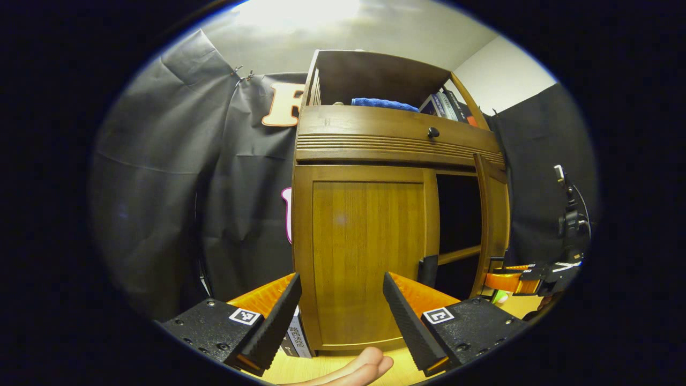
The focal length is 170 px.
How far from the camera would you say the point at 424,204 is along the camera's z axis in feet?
0.921

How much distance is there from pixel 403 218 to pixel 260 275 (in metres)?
0.593

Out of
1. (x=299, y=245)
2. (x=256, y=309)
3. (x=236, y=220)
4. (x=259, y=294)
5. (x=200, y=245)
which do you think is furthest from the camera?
(x=236, y=220)

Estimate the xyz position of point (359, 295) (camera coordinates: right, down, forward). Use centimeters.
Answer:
(2.9, 19.5, 24.9)

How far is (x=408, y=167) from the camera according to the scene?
0.945ft

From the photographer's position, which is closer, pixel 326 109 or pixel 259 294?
pixel 259 294

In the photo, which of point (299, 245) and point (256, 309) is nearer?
point (256, 309)

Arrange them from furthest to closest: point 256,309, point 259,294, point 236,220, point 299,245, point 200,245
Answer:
point 236,220
point 200,245
point 299,245
point 259,294
point 256,309

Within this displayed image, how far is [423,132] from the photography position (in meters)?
0.301

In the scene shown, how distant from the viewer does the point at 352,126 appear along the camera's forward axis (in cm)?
29.4

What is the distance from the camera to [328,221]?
0.261 meters

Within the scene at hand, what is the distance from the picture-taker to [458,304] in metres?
0.062

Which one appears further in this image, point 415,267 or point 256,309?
point 415,267

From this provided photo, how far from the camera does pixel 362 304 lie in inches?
9.71

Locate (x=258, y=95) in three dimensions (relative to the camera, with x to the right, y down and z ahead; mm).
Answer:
(-423, -571, 646)

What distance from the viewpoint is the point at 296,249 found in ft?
0.816

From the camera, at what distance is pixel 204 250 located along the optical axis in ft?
1.295

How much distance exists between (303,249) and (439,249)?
0.246 m

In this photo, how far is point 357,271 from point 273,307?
0.646 ft

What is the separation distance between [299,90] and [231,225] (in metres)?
0.770

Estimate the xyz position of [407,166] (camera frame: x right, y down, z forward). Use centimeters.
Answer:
(11.6, -5.8, 28.7)

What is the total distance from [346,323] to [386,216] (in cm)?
24.4

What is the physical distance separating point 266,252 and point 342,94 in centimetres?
82.5
